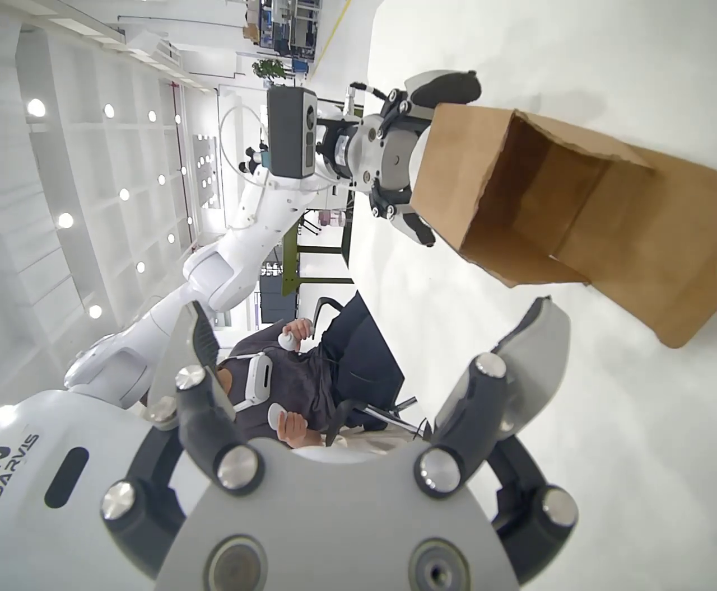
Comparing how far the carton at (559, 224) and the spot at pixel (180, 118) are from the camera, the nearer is the carton at (559, 224).
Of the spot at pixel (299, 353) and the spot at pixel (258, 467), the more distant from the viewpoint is the spot at pixel (299, 353).
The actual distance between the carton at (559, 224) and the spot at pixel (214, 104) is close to 7.4 metres.
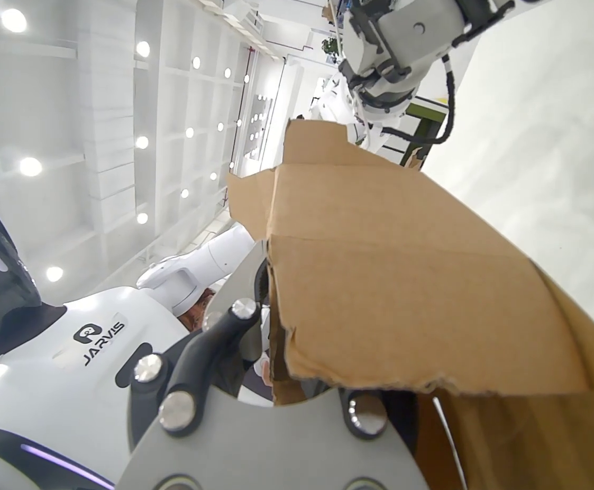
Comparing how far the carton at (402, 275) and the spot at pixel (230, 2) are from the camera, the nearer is the carton at (402, 275).
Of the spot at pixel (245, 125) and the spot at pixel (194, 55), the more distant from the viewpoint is the spot at pixel (245, 125).
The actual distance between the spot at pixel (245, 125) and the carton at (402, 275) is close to 7.7 metres.
